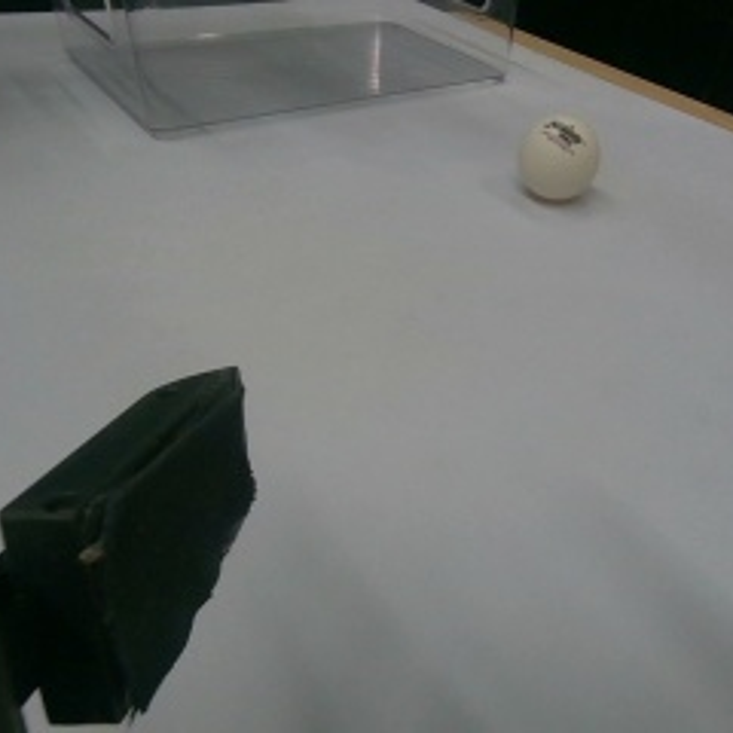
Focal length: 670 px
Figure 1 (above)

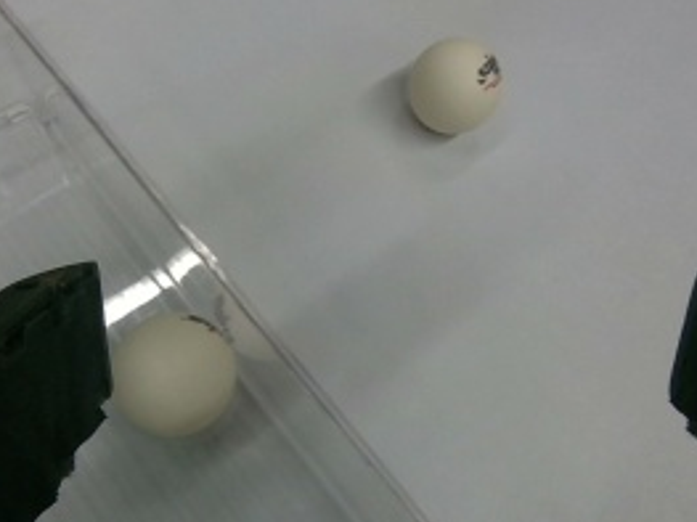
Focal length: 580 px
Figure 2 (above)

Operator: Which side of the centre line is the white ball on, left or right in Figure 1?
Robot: right
